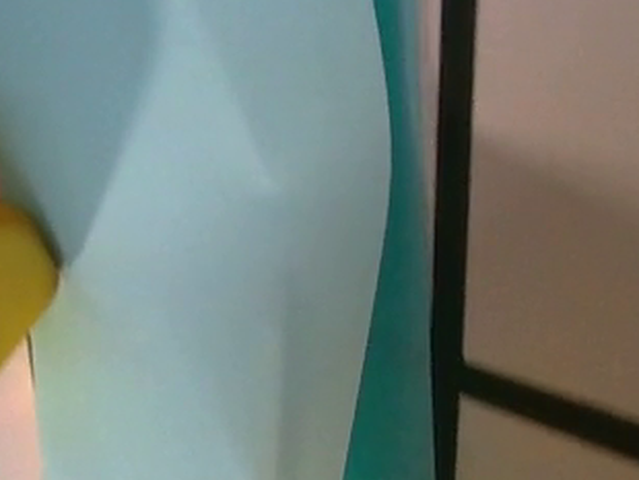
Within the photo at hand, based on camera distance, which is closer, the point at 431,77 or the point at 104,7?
the point at 431,77

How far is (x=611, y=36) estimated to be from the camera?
68mm

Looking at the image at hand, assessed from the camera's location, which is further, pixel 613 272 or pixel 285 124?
pixel 285 124

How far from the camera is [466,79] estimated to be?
0.077 meters

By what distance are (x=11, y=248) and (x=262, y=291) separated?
0.054 metres

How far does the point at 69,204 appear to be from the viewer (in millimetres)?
133

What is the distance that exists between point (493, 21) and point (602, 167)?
0.016m

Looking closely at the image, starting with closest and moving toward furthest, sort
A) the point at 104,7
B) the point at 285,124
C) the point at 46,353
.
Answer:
the point at 285,124 → the point at 104,7 → the point at 46,353

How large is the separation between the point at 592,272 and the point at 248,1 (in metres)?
0.048

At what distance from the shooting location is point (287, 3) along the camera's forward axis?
0.294 feet

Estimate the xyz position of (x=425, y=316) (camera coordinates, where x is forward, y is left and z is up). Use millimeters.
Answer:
(86, -11, -8)

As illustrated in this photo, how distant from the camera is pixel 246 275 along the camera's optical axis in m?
0.104

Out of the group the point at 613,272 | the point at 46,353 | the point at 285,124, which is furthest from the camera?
the point at 46,353

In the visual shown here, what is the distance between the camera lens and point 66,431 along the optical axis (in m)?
0.154

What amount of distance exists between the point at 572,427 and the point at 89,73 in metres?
0.083

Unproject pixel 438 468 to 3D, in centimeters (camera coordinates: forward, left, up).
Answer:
(8.9, -1.2, -2.4)

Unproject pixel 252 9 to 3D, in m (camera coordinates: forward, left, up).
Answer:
(0.093, 0.008, 0.026)

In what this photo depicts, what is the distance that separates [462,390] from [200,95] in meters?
0.048

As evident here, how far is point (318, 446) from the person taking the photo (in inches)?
3.98

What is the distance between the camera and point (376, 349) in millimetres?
92

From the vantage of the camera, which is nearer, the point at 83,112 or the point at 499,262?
the point at 499,262

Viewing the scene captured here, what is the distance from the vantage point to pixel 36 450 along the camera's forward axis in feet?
0.561

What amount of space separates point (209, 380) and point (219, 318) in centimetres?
1.1
